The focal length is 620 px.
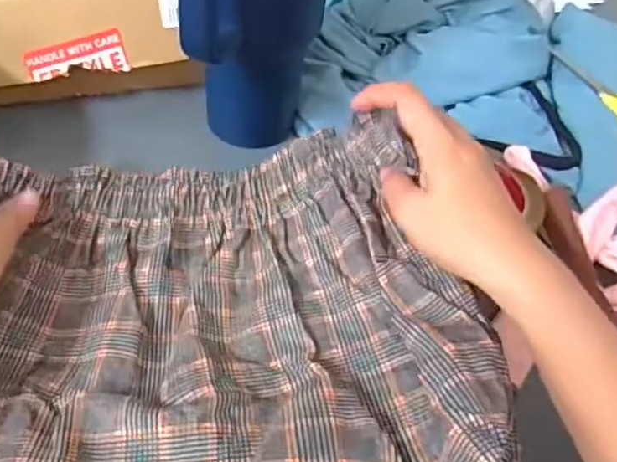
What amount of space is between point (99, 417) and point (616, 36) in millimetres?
560

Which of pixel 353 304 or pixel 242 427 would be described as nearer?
pixel 242 427

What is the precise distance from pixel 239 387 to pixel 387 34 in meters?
0.36

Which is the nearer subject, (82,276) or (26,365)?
(26,365)

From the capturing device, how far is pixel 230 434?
0.30 metres

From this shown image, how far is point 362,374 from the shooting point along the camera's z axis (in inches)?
13.09

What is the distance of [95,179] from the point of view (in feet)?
1.32

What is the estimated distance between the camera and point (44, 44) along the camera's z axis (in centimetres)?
46.1

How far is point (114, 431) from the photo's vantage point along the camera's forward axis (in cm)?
30.2

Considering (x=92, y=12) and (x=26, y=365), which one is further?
(x=92, y=12)

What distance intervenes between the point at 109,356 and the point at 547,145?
344 millimetres

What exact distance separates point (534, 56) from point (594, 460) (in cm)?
35.2

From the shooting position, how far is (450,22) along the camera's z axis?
1.790ft

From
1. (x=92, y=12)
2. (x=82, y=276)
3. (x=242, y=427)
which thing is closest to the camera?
(x=242, y=427)

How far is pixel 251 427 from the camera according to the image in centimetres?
30.8

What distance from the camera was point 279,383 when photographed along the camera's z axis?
0.33 meters

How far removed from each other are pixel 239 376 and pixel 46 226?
15.4 centimetres

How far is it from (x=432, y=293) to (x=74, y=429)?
0.626 ft

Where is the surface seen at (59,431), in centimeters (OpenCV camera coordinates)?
(-11.7, 9.1, 29.9)

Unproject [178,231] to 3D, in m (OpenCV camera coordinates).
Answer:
(-0.082, -0.002, 0.390)

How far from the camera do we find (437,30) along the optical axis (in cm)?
54.1

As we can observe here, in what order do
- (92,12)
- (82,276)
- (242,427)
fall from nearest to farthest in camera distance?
(242,427), (82,276), (92,12)

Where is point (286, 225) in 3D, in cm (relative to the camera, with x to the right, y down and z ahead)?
(-1.5, -0.5, 39.5)
